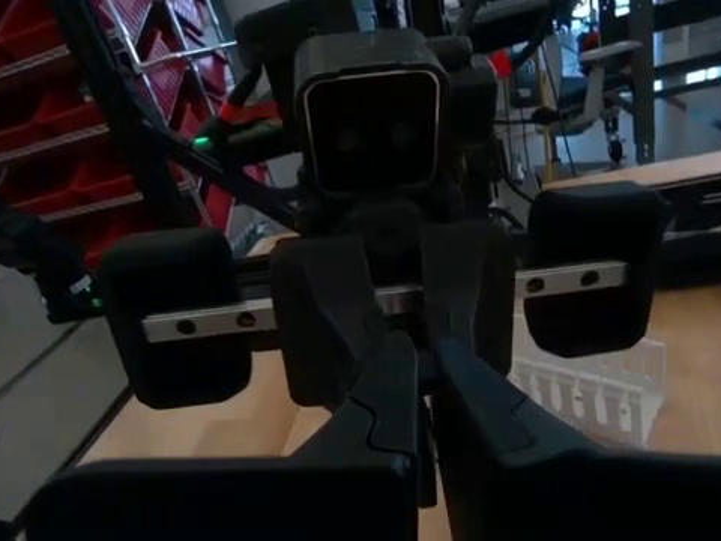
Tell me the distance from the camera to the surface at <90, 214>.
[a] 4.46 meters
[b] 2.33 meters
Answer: [b]
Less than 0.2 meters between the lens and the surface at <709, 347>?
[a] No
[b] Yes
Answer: [a]
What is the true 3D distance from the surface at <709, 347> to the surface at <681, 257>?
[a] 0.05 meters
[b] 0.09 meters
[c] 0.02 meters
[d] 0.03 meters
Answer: [b]
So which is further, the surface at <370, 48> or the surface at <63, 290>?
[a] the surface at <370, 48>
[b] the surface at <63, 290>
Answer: [b]
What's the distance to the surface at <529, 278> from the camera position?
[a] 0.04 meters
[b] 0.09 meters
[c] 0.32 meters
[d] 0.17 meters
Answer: [d]
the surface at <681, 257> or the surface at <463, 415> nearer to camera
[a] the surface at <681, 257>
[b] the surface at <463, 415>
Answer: [b]
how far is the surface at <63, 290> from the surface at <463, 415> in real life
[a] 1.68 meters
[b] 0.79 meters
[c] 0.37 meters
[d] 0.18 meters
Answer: [b]
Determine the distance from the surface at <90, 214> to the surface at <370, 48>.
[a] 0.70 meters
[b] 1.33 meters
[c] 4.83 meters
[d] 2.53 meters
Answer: [d]
